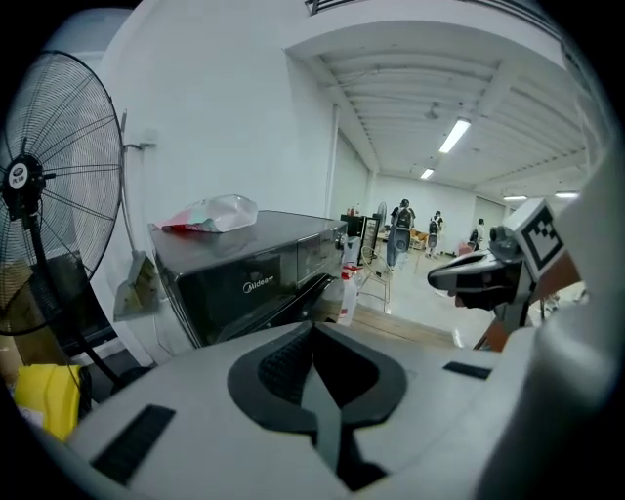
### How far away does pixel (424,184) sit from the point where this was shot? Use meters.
4.456 m

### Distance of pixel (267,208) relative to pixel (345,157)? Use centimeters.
244.6 cm

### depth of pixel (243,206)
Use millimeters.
360 mm

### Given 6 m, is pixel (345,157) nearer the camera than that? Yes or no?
Yes

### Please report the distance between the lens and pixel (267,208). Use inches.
46.6 in

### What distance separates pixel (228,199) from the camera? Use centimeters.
31.4 cm

